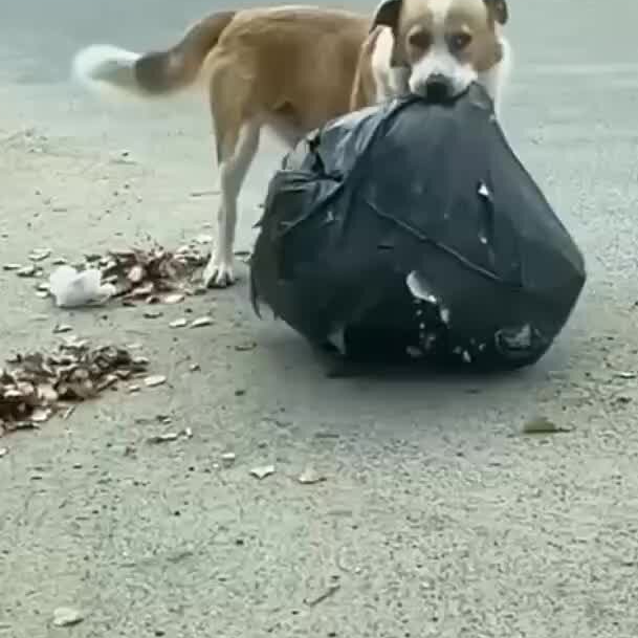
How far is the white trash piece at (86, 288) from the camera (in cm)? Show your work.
Edges: (47, 289), (116, 289)
Real span ~ 21.1 cm
Span in pixels = 116 - 47 = 69 px
Focal length ~ 2280 px
Distance = focal length * real span / span in pixels = 2280 * 21.1 / 69 = 697.2 cm
